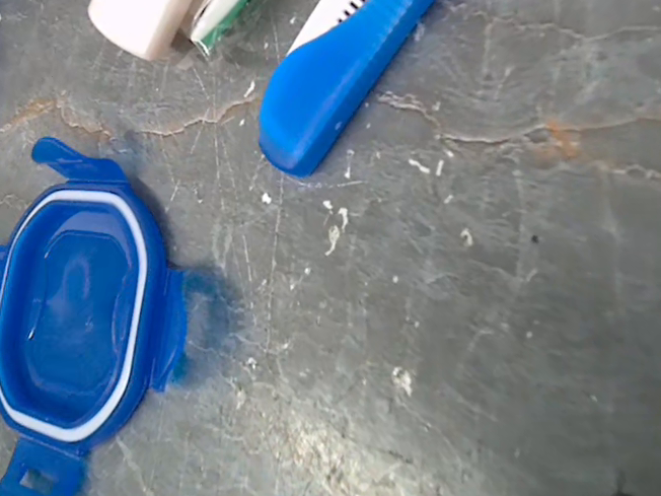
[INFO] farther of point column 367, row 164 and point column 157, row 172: point column 157, row 172
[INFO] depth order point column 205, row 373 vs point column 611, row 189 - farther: point column 205, row 373
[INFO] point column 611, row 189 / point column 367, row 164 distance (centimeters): 6.1
